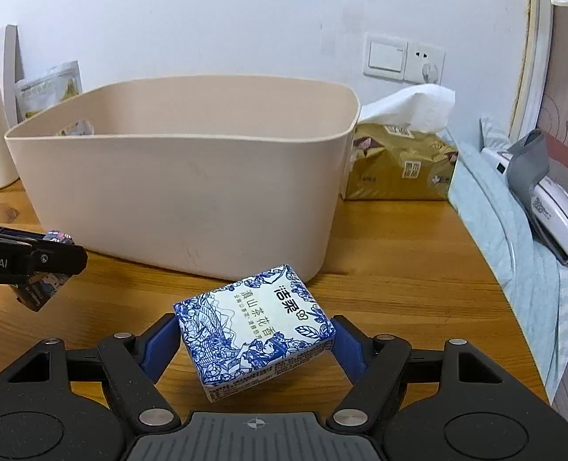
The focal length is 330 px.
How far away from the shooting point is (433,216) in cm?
33.6

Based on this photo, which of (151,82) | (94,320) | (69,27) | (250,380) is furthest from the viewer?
(69,27)

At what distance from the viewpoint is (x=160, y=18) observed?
0.523 m

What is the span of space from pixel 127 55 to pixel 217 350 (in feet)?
2.229

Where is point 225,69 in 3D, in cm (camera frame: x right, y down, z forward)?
(-11.1, -32.5, 59.6)

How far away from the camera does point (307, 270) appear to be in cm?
22.6

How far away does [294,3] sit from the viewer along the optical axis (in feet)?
1.700

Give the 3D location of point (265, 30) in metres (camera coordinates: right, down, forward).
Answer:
(-0.028, -0.388, 0.551)

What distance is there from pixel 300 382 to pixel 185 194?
131 millimetres

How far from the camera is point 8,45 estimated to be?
465mm

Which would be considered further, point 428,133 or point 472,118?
point 472,118

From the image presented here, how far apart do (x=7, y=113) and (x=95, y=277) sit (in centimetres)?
63.4

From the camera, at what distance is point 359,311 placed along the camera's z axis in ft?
0.744

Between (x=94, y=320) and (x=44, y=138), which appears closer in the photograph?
(x=44, y=138)

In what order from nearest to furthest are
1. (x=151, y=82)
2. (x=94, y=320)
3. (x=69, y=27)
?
(x=94, y=320) → (x=151, y=82) → (x=69, y=27)

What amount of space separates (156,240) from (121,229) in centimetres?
3.0

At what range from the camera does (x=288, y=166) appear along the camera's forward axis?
0.167 meters

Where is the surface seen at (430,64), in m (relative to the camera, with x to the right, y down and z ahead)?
(0.310, -0.345, 0.572)

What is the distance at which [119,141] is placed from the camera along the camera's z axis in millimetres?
167

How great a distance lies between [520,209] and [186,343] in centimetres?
46.8

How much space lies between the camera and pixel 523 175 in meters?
0.397

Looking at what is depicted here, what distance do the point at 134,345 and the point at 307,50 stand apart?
24.73 inches

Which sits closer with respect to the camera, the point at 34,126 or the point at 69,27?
the point at 34,126
